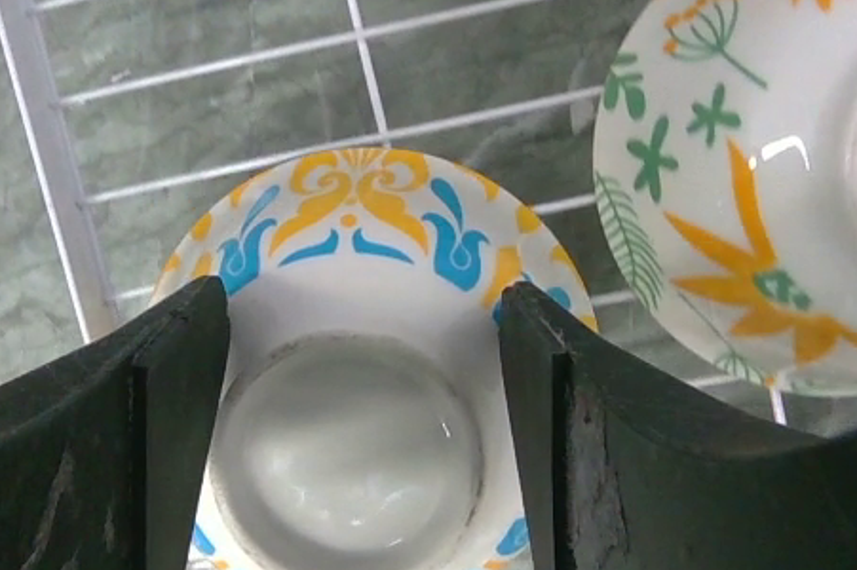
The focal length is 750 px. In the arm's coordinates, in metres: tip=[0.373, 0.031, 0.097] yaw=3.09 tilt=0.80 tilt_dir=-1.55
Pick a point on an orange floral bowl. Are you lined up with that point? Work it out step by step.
Orange floral bowl: pixel (789, 139)
Where the gripper would land if lowered vertically: (377, 289)
Gap right in the picture ≈ 0.079 m
Gap up in the picture ≈ 0.031 m
Picture right, in the arm's axes = (cos(yaw), sin(yaw)) = (cos(3.09), sin(3.09)) = (-0.999, 0.052)
Picture up, in the arm's axes = (-sin(yaw), cos(yaw)) = (-0.052, -0.999)
Move = gap right × picture right + gap up × picture up = 0.079 × (-0.999, 0.052) + 0.031 × (-0.052, -0.999) = (-0.081, -0.027) m
Goal = tip + move = (0.373, 0.031) + (-0.081, -0.027) = (0.292, 0.004) m
Distance to move = √((-0.081)² + (-0.027)²) = 0.085 m
Lined up (within 0.02 m)? 0.085 ≥ 0.02, so no
